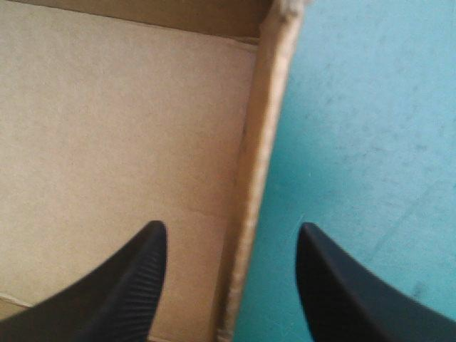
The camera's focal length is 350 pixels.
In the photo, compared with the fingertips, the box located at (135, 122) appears higher.
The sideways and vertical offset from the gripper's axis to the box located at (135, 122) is 0.05 metres left and 0.02 metres up.
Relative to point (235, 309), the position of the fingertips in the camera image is higher.
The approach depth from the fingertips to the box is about 0.08 metres.
